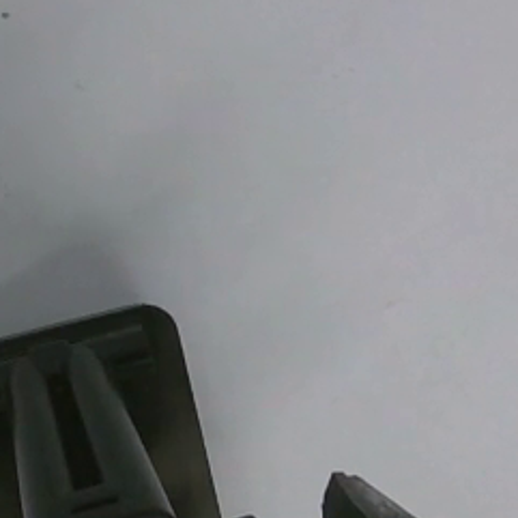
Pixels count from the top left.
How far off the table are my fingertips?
The tips are 10.4cm up.
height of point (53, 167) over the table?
Its height is 0.0cm.
